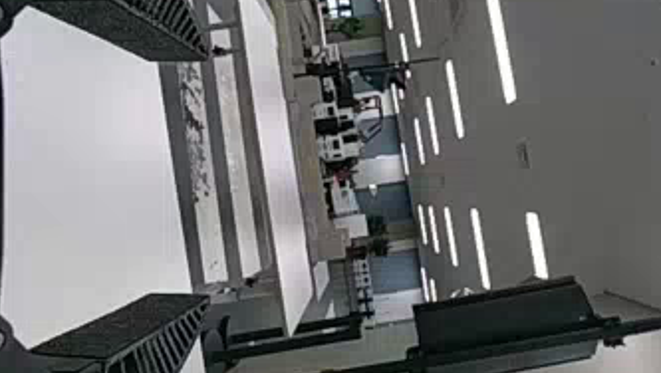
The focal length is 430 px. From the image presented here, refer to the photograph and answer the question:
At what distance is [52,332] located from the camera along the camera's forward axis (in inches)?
16.33

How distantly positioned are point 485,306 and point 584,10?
7.426 ft

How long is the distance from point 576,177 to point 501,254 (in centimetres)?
259.6

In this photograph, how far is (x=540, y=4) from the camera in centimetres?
337.6

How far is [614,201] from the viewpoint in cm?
275.4

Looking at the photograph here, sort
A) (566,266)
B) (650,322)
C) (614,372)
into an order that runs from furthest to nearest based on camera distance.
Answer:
(566,266) → (614,372) → (650,322)

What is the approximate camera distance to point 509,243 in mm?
5201

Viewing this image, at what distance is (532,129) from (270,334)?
9.699 feet

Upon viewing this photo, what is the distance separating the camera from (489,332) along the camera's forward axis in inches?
67.06

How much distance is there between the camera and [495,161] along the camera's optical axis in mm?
5272

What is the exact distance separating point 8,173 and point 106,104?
7.20 inches

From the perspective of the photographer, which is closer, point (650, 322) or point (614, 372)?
point (650, 322)

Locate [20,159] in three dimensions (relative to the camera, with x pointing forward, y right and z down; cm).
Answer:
(40.8, -27.7, -2.4)

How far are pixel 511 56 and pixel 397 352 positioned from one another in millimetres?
3155

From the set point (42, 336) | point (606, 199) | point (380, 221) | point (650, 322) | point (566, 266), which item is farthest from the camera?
point (380, 221)

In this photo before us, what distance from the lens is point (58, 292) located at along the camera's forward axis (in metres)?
0.428

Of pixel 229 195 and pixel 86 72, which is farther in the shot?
pixel 229 195

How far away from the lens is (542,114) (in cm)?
366.0

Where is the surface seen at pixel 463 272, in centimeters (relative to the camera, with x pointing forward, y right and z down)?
(808.9, 254.9, 164.9)

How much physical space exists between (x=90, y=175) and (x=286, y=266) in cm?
100.3

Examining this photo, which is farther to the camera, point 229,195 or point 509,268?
point 509,268

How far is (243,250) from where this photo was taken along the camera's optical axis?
11.456 feet

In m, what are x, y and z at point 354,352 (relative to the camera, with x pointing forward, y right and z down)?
(2.658, 0.153, 1.015)
